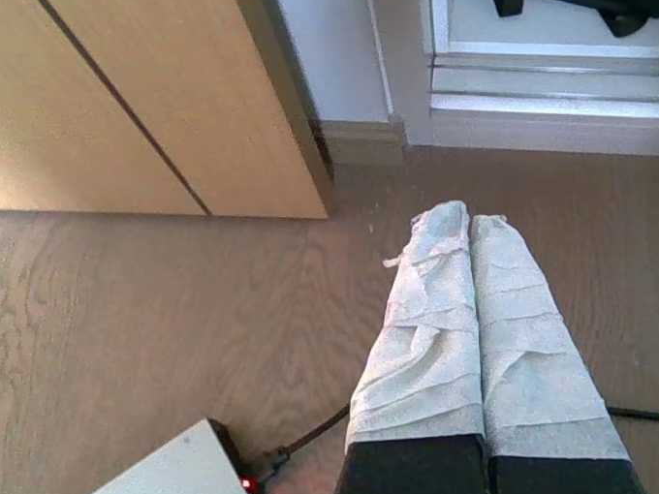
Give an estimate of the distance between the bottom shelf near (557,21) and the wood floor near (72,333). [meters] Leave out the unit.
0.745
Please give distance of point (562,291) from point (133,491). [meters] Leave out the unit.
0.526
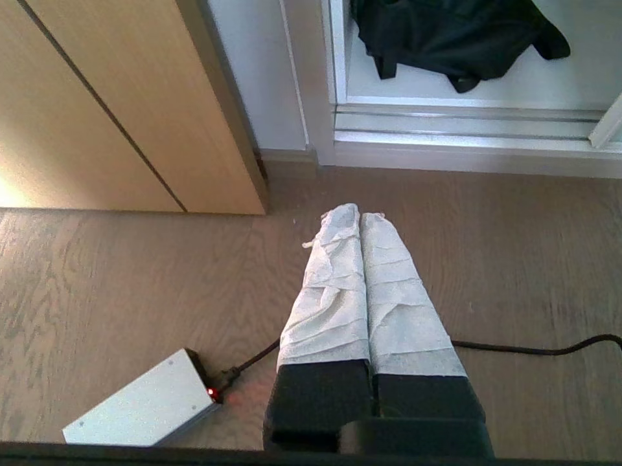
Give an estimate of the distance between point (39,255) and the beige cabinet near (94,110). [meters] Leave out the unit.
0.425
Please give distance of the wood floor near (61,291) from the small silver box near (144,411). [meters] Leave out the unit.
0.314
